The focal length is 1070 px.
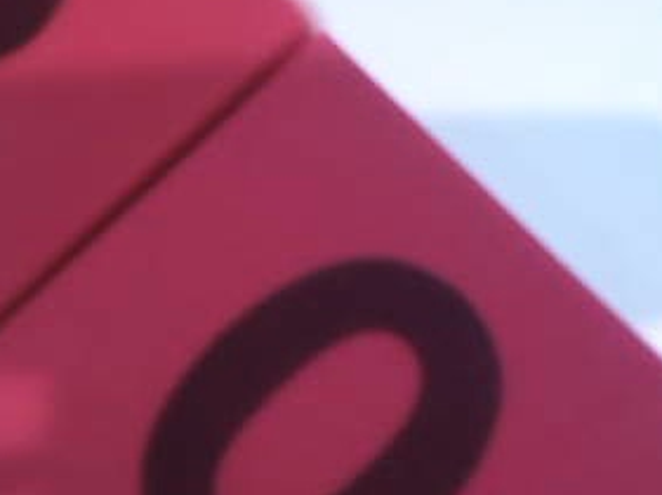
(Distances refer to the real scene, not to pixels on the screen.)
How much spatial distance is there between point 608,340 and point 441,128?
6.4 centimetres

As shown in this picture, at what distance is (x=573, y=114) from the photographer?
0.138 metres

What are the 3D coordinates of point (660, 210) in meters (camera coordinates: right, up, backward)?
(0.040, 0.004, -0.134)

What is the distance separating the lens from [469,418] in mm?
81

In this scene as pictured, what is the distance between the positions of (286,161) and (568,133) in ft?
0.196

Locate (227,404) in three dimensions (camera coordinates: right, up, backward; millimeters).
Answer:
(-8, -13, -85)

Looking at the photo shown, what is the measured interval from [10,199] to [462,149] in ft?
0.215

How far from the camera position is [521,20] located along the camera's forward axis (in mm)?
142

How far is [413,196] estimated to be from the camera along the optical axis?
0.284 ft

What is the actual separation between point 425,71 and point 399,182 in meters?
0.059

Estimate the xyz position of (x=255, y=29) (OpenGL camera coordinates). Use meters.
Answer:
(-0.006, 0.018, -0.092)

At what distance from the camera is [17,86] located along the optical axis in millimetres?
94

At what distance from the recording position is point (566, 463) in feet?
0.259

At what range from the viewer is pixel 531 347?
8.2 centimetres

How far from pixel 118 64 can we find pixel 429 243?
3.1 centimetres

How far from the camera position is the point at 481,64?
0.464 feet

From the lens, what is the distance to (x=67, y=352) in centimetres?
8.8

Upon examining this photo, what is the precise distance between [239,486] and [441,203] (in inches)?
1.08
